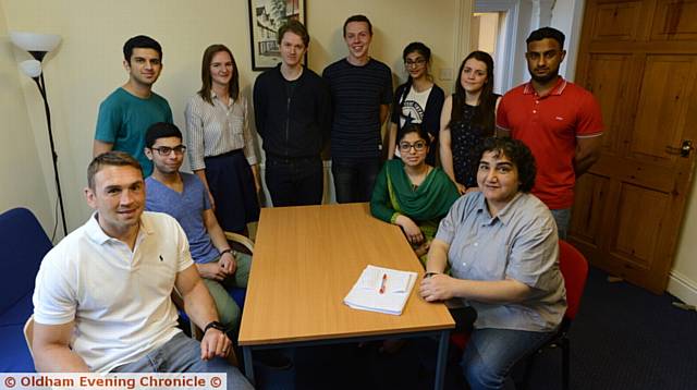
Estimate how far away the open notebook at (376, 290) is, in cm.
163.2
